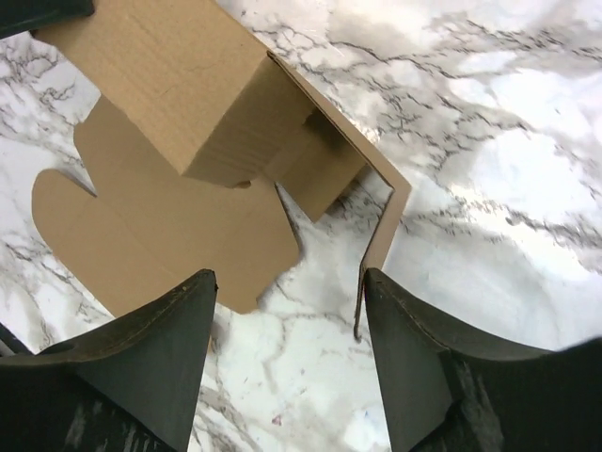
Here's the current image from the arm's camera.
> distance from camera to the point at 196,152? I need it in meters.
0.141 meters.
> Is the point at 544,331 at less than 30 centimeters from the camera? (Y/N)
Y.
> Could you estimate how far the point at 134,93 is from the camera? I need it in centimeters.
14.7 centimeters.
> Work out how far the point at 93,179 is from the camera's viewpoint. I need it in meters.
0.281 meters.
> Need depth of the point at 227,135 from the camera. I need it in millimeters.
146 millimeters.
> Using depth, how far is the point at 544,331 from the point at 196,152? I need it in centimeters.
21.1 centimeters.
